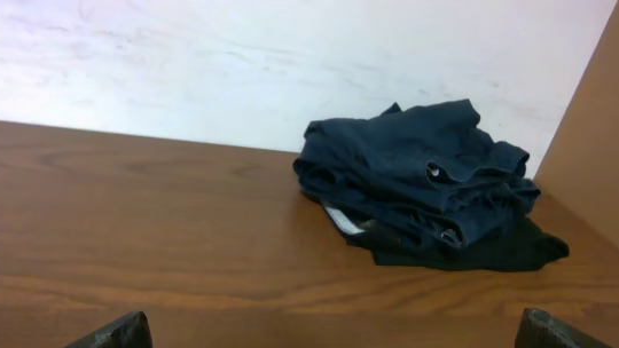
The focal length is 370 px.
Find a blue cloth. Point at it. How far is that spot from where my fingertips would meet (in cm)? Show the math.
Where the fingertips would meet: pixel (329, 340), depth ~ 9.5 cm
Blue cloth: pixel (406, 167), depth ~ 39.8 cm
Forward = object depth - fingertip depth = 39.8 - 9.5 = 30.3 cm
Right of the fingertips ~ 8.2 cm
Down from the fingertips ~ -7.4 cm
Distance = sqrt(forward**2 + right**2 + down**2) = sqrt(30.3**2 + 8.2**2 + (-7.4)**2) = 32.3 cm
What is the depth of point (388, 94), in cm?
60.2
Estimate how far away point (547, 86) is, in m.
0.631
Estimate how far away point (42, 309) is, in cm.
28.3
